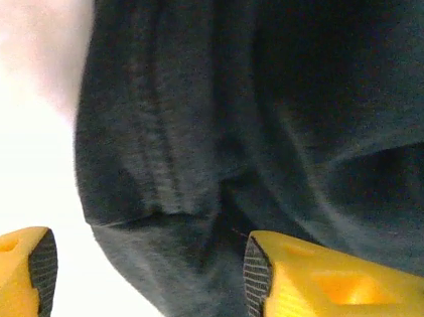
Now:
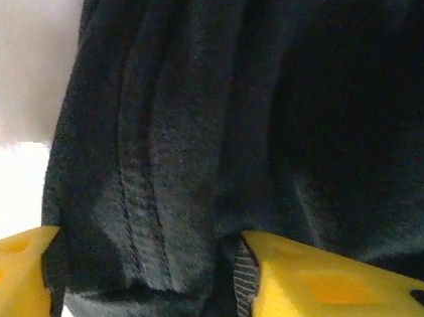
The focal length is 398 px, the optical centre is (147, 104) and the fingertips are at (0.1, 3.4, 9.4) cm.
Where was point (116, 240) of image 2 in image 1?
[136, 172]
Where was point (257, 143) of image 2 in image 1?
[244, 76]
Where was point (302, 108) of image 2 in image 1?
[276, 45]
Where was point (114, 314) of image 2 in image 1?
[139, 243]
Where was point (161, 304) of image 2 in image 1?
[176, 226]
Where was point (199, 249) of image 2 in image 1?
[205, 166]
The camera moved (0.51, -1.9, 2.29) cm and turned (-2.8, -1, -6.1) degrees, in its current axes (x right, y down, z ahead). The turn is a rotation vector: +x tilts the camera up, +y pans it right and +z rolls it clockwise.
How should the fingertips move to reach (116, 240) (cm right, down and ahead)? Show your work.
Same point in image 1: (136, 172)
Lens distortion: small
Without the rotation = (136, 172) rotated by (2.8, 1, 6.1) degrees = (137, 151)
Parallax in y = 151 - 240 = -89 px
Pixels from centre = 151 - 104 = 47 px
Depth = (focal length × move down - pixels from centre × move ahead) / parallax = (398 × (-1.9) - 47 × 2.29) / (-89) = (-756.2 - 107.63) / (-89) = -863.83 / (-89) = 9.7 cm
Right of the camera = (x - centre x) × depth / focal length = (116 - 147) × 9.7 / 398 = -0.8 cm
Down from the camera = (y - centre y) × depth / focal length = (240 - 104) × 9.7 / 398 = 3.3 cm
Offset = (right, down, depth) - fingertips = (-0.8, 3.3, 9.7) - (0.1, 3.4, 9.4) = (-0.9, -0.1, 0.3) cm
Between the fingers? yes
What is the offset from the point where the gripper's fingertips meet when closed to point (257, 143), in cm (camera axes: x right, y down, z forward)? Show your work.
Same point in image 1: (244, 76)
Lens distortion: small
Without the rotation = (244, 76) rotated by (2.8, 1, 6.1) degrees = (255, 67)
Parallax in y = 67 - 143 = -76 px
Pixels from centre = 67 - 104 = -37 px
Depth = (focal length × move down - pixels from centre × move ahead) / parallax = (398 × (-1.9) - (-37) × 2.29) / (-76) = (-756.2 - (-84.73)) / (-76) = -671.47 / (-76) = 8.8 cm
Right of the camera = (x - centre x) × depth / focal length = (257 - 147) × 8.8 / 398 = 2.4 cm
Down from the camera = (y - centre y) × depth / focal length = (143 - 104) × 8.8 / 398 = 0.9 cm
Offset = (right, down, depth) - fingertips = (2.4, 0.9, 8.8) - (0.1, 3.4, 9.4) = (2.3, -2.5, -0.6) cm
Between the fingers? no
